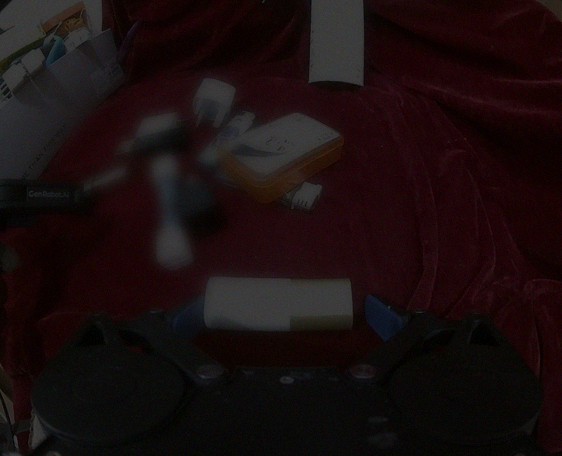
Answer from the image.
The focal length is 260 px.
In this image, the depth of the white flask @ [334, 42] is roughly nine inches.
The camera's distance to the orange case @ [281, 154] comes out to seven inches.
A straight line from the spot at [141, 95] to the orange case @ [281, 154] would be ten inches long.
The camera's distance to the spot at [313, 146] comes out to seven inches.
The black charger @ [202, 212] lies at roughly six inches from the camera.
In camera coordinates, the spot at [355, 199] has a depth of seven inches.
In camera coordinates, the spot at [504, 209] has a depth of six inches.
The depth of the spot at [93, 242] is seven inches.
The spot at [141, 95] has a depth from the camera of eleven inches.
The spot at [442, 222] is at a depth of six inches.
